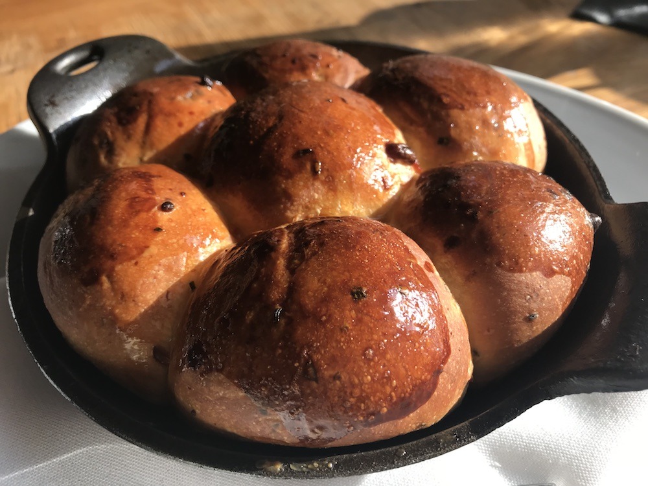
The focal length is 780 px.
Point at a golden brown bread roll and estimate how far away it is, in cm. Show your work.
Pixel: (320, 336)
Edge pixels: (172, 352), (465, 328)
Apparent span = √((465 - 172)² + (352 - 328)²) = 294 px
True span ≈ 7.2 cm
Depth = focal length × true span / apparent span = 780 × 7.2 / 294 = 19.1 cm
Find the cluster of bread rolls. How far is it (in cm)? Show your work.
Pixel: (314, 242)
Edge pixels: (42, 258), (590, 227)
Apparent span = √((590 - 42)² + (258 - 227)²) = 549 px
True span ≈ 15.0 cm
Depth = focal length × true span / apparent span = 780 × 15.0 / 549 = 21.3 cm
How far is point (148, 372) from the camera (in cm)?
21.3
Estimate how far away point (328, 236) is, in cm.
19.9
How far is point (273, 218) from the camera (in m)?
0.221
